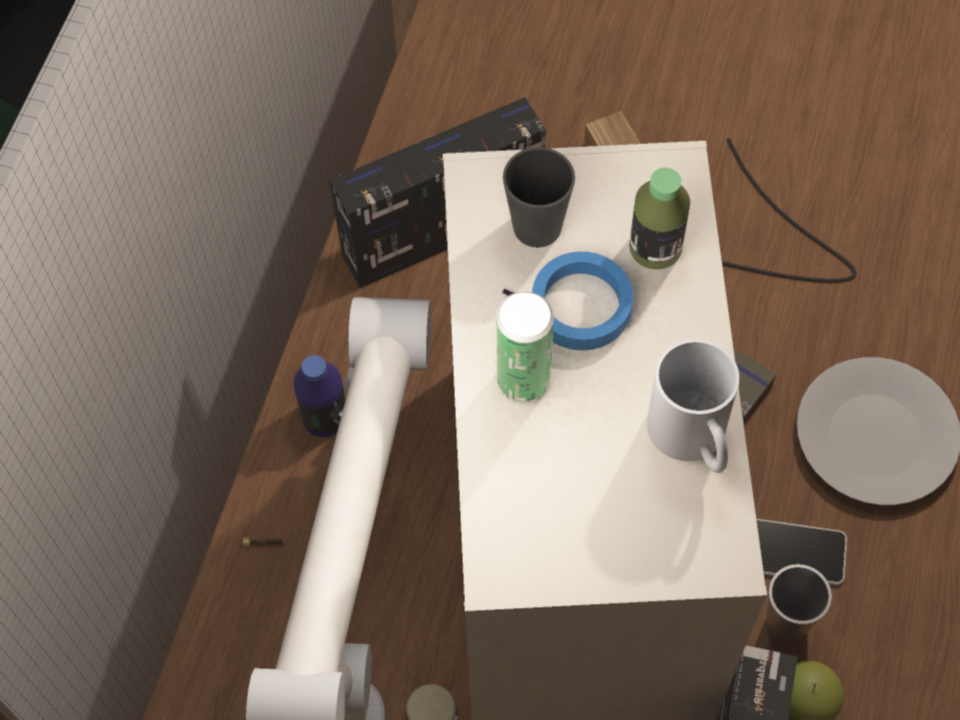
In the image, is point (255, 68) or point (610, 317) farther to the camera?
point (255, 68)

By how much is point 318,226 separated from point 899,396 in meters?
1.16

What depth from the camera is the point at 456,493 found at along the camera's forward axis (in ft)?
7.08

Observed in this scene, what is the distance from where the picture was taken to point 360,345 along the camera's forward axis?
5.944 ft

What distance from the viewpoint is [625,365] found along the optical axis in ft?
5.48

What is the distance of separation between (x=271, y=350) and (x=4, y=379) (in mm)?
1052

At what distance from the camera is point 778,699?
1.81m

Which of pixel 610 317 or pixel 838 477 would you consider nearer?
pixel 610 317

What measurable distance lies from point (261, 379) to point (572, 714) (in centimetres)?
111.6

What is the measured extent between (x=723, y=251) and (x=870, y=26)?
17.96 inches

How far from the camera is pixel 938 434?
217.2 cm

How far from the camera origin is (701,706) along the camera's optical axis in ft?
6.20

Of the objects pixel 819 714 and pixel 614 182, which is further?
pixel 819 714

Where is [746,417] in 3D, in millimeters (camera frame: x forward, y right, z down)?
(2188, 347, 75)

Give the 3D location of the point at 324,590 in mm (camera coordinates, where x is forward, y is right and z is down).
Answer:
(1637, -152, 225)

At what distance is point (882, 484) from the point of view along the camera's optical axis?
84.46 inches

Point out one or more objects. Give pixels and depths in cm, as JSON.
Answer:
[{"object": "mug", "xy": [694, 388], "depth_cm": 164.4}, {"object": "can", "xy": [524, 346], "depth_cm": 154.3}]

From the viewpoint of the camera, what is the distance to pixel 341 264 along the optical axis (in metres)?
2.31
